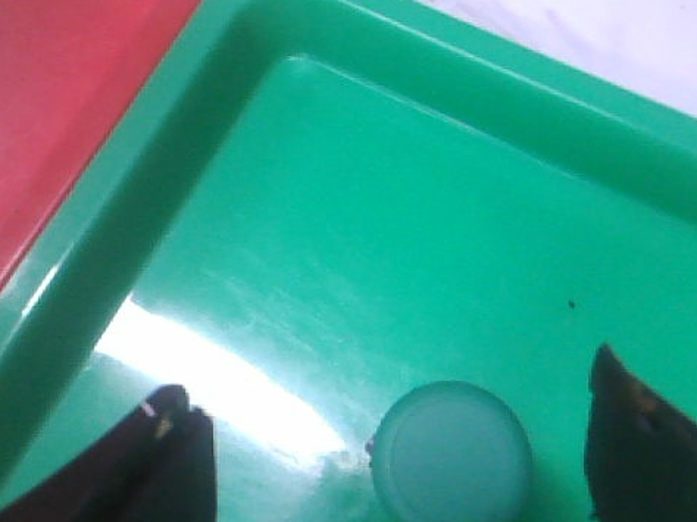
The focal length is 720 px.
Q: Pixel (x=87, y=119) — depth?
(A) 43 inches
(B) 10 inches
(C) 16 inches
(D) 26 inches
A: B
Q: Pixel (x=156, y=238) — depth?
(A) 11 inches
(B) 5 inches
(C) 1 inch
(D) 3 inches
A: A
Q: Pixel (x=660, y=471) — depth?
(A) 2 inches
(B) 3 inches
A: B
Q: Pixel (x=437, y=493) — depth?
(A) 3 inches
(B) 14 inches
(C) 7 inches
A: C
